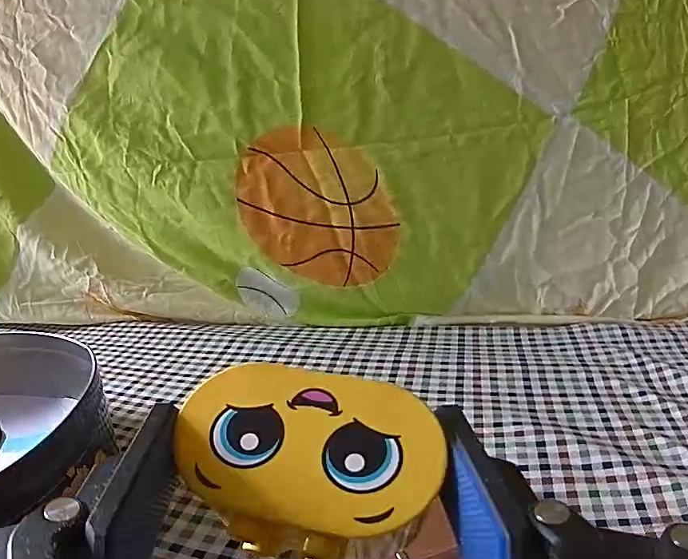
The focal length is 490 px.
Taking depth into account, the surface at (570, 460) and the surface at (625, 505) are 0.051 metres apart.
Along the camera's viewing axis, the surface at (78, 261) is 0.522 metres out.
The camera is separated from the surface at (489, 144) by 0.426 metres.
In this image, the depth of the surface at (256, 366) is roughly 0.117 metres.
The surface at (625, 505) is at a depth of 0.221 metres.
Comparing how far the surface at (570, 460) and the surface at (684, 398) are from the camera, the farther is the surface at (684, 398).
